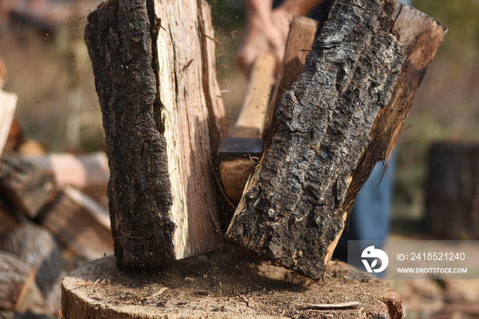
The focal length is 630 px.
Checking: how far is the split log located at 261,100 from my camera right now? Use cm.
approximately 91.1 cm
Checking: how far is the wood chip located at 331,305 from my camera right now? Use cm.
approximately 75.1 cm
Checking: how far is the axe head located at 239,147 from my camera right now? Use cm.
approximately 84.1 cm
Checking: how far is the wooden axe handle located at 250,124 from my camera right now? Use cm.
approximately 90.1 cm
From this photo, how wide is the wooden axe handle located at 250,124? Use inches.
approximately 1.6 in
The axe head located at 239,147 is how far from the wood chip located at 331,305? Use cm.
approximately 23.7 cm
